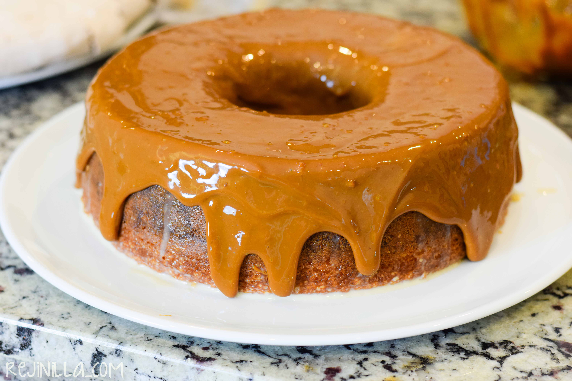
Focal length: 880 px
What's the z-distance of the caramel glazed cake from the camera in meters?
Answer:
0.447 m or so.
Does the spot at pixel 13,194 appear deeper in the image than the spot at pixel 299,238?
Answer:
yes
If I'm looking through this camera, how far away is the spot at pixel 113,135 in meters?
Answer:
About 0.473 m from the camera.
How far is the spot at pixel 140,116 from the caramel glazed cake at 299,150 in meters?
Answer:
Close to 0.094 m.
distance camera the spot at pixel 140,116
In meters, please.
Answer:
About 0.479 m from the camera.
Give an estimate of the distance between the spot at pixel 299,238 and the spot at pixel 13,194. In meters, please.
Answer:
0.191 m
